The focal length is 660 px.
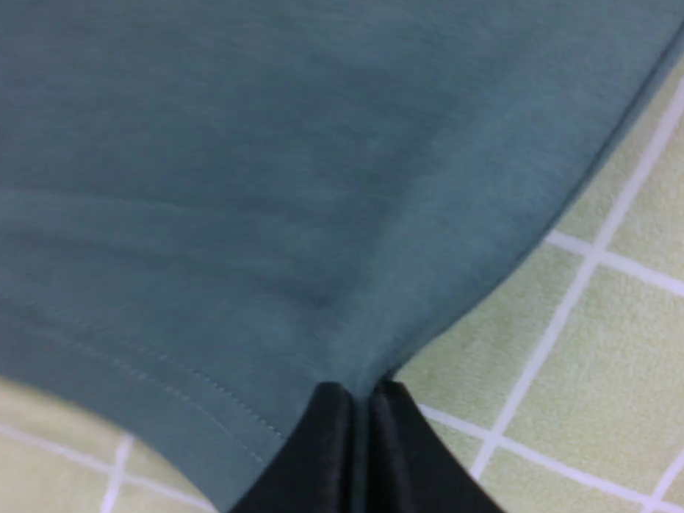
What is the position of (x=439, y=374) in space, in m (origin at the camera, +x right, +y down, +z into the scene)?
(0.021, 0.025, 0.142)

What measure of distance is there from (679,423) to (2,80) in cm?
15.5

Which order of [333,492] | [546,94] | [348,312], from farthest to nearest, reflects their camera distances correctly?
[348,312]
[546,94]
[333,492]

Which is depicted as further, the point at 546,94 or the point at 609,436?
the point at 609,436

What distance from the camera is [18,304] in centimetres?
14.8

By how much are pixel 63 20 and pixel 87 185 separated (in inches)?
1.25

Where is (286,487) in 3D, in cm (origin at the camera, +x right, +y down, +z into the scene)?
(-0.7, 2.8, 8.1)

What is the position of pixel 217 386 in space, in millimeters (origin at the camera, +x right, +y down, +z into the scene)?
(-29, 30, 152)

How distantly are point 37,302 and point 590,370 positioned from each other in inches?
4.72

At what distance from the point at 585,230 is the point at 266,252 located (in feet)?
0.209

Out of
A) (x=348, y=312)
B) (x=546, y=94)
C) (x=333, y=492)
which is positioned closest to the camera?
(x=333, y=492)

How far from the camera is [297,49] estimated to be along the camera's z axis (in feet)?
0.404

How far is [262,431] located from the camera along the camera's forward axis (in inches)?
6.01

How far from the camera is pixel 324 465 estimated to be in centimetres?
8.6

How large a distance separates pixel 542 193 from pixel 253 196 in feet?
0.184

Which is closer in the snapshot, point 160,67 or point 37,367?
point 160,67

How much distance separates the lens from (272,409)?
0.151 metres

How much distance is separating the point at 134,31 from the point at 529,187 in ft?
0.260

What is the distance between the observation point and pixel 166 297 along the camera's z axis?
144 mm

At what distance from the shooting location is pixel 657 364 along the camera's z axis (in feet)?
0.445

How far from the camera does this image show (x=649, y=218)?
126 mm

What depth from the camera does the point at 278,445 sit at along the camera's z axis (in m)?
0.153
